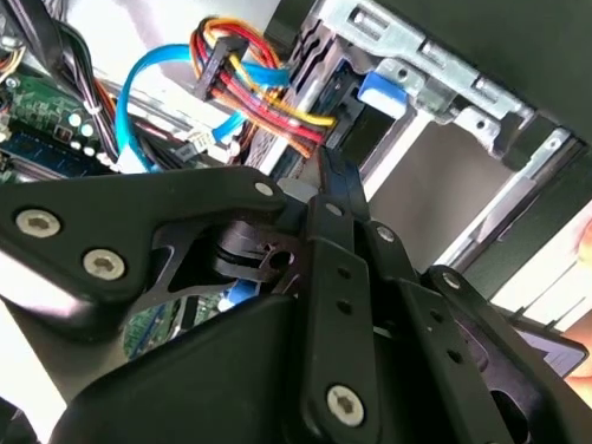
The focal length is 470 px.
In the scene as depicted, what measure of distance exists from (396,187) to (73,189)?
245mm

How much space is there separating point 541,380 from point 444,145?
18.8 cm

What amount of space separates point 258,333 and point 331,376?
0.62 inches

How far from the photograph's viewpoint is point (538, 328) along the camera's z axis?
0.451 meters

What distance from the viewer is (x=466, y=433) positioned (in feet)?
0.224

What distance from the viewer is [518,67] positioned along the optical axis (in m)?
0.143

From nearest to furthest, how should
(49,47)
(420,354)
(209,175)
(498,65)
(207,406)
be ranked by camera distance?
(207,406) → (420,354) → (209,175) → (498,65) → (49,47)

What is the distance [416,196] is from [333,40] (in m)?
0.114

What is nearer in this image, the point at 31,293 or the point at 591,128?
the point at 31,293

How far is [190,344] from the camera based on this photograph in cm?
7.0

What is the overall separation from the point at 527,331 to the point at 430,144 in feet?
0.852

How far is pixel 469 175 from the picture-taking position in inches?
8.77

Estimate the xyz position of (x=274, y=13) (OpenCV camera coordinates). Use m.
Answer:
(-0.006, -0.062, 0.137)

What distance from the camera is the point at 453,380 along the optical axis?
3.05 inches

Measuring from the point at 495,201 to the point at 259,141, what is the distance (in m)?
0.115

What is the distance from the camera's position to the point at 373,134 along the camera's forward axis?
0.573 ft

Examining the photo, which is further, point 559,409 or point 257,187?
point 257,187

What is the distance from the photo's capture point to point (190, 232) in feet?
0.316

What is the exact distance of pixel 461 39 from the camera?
0.138 metres

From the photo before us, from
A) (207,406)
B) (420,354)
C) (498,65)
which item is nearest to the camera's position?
(207,406)

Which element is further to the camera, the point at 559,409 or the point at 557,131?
the point at 557,131

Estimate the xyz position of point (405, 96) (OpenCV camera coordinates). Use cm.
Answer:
(3.9, -4.4, 16.3)

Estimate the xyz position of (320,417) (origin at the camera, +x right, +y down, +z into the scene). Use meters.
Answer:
(0.003, 0.025, 0.061)
